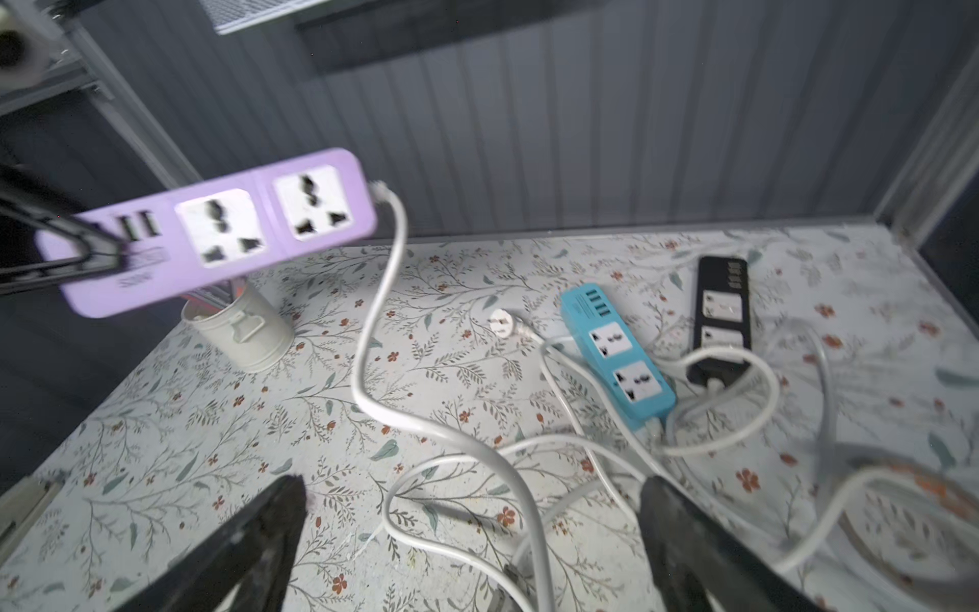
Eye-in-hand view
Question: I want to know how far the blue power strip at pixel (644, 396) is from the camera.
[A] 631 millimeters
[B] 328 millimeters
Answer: [B]

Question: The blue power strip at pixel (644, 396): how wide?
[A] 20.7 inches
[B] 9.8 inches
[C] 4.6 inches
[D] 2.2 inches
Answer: [D]

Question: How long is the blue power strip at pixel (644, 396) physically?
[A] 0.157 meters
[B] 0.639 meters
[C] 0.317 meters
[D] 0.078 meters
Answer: [A]

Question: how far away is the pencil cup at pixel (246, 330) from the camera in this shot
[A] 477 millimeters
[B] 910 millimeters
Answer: [A]

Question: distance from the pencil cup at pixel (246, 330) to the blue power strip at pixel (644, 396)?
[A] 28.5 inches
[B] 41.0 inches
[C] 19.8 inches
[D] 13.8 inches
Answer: [C]

